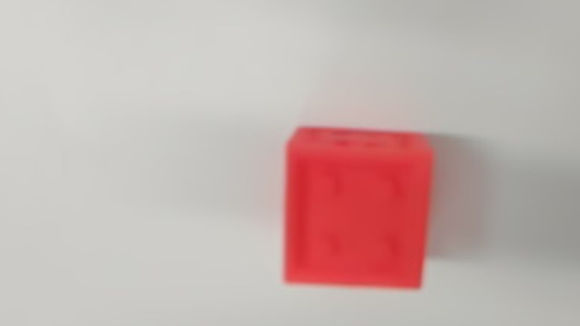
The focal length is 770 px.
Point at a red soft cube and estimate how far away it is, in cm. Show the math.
Position in the image: (358, 194)
Opposite edges: (354, 284), (361, 131)
Size in the image = √((361 − 354)² + (284 − 131)²) = 153 px
Physical size ≈ 6.1 cm
Distance = focal length × physical size ÷ size in the image = 770 × 6.1 ÷ 153 = 30.7 cm
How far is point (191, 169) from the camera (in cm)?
33.1
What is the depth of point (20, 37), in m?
0.316
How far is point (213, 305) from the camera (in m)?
0.349
